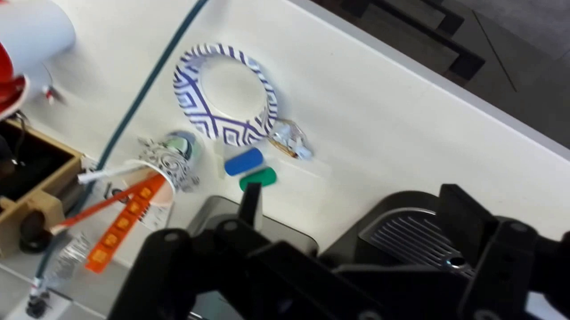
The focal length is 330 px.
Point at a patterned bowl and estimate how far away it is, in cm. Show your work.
Location: (224, 92)
Opposite edges: (194, 46), (254, 142)
Size in the image = sqrt((254 - 194)**2 + (142 - 46)**2) = 113 px
Real size ~ 14.4 cm
Distance = focal length * real size / size in the image = 330 * 14.4 / 113 = 42.1 cm
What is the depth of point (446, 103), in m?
0.38
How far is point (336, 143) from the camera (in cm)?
44.8
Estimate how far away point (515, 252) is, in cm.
9.5
